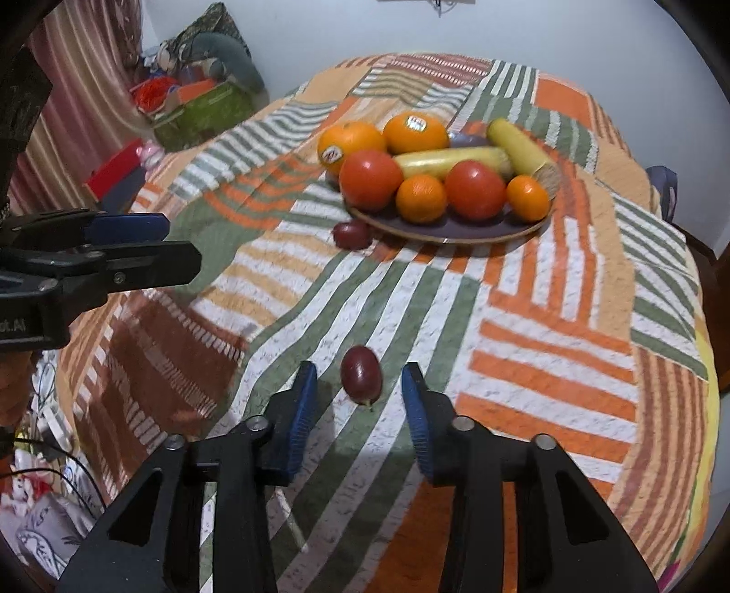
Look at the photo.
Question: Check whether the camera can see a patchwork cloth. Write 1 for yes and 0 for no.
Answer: 1

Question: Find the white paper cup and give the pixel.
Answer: Not in view

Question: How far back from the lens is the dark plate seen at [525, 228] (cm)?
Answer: 16.8 cm

